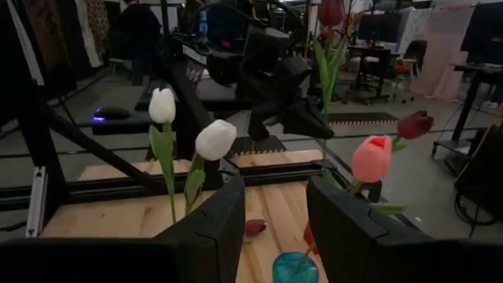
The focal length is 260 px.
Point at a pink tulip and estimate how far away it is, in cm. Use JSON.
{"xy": [372, 153], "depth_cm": 20.9}
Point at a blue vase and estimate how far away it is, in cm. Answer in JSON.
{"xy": [291, 262], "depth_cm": 36.6}
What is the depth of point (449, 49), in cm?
425.7
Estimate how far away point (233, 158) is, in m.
0.776
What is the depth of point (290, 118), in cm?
41.8
